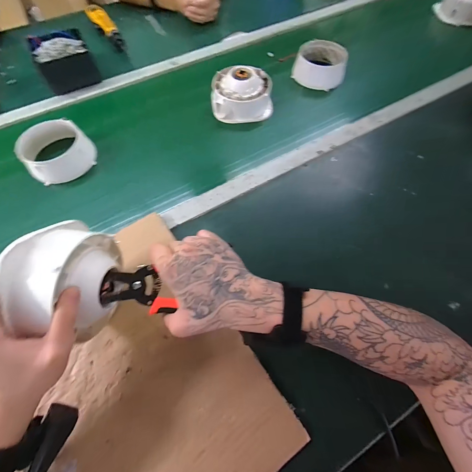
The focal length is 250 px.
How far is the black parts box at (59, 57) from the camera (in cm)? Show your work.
Endpoints: (54, 31), (75, 91)
Physical span ≈ 15.7 cm
Span in pixels = √((75 − 54)² + (91 − 31)²) = 64 px
Distance = focal length × physical span ÷ span in pixels = 250 × 15.7 ÷ 64 = 61.3 cm
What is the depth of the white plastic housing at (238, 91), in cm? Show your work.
Endpoints: (210, 94), (270, 94)
Physical span ≈ 13.7 cm
Span in pixels = 270 − 210 = 60 px
Distance = focal length × physical span ÷ span in pixels = 250 × 13.7 ÷ 60 = 57.1 cm
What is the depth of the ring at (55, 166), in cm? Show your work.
Endpoints: (35, 124), (77, 178)
Physical span ≈ 14.0 cm
Span in pixels = √((77 − 35)² + (178 − 124)²) = 68 px
Distance = focal length × physical span ÷ span in pixels = 250 × 14.0 ÷ 68 = 51.5 cm
